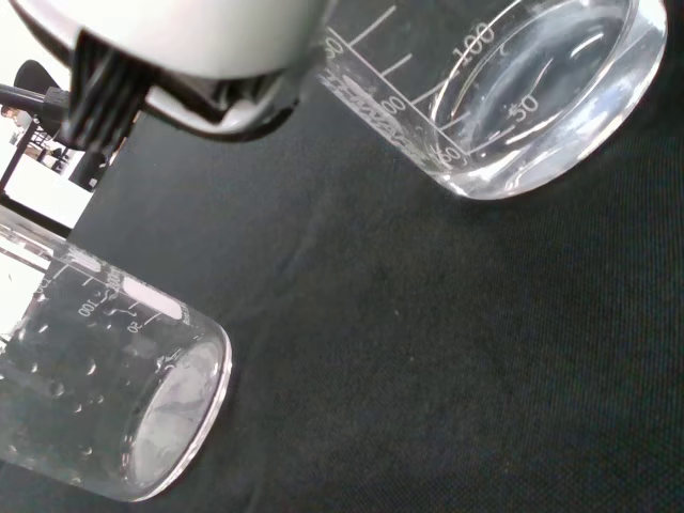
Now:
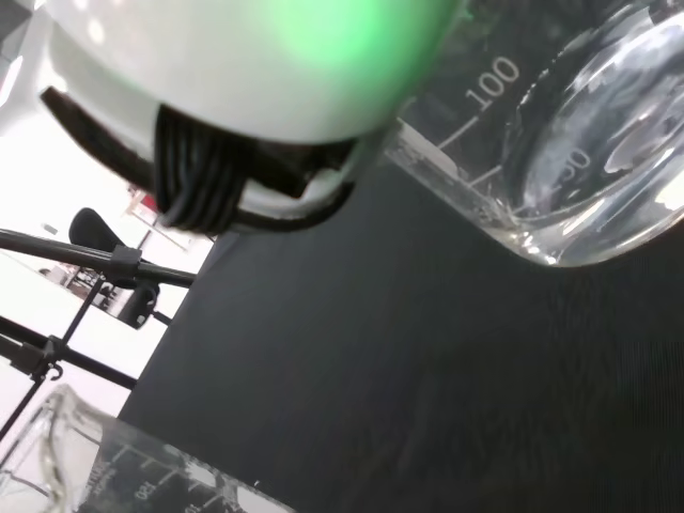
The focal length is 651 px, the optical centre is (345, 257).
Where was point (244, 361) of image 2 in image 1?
[169, 196]
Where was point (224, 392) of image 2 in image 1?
[150, 226]
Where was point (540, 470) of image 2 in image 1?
[401, 255]
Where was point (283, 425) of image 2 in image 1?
[197, 248]
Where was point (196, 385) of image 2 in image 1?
[125, 222]
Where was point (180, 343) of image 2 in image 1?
[115, 187]
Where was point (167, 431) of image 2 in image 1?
hidden
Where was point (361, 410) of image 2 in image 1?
[265, 226]
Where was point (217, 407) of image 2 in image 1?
[142, 239]
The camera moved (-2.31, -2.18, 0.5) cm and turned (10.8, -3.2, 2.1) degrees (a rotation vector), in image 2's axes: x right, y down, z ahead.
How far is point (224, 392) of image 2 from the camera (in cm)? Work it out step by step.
Match in image 1: (150, 226)
Lens distortion: small
Without the rotation = (150, 226) rotated by (-10.8, 3.2, -2.1) degrees = (189, 355)
Disparity in y = 355 - 392 = -37 px
Pixels from centre = 355 - 257 = 98 px
Depth = (focal length × move down - pixels from centre × move ahead) / disparity = (651 × (-2.18) - 98 × 0.5) / (-37) = (-1419.18 - 49) / (-37) = -1468.18 / (-37) = 39.7 cm
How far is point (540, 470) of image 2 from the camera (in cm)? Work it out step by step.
Match in image 1: (401, 255)
Lens distortion: small
Without the rotation = (401, 255) rotated by (-10.8, 3.2, -2.1) degrees = (441, 377)
Disparity in x = 441 - 540 = -99 px
Pixels from centre = 441 - 345 = 96 px
Depth = (focal length × move right - pixels from centre × move ahead) / disparity = (651 × (-2.31) - 96 × 0.5) / (-99) = (-1503.81 - 48) / (-99) = -1551.81 / (-99) = 15.7 cm
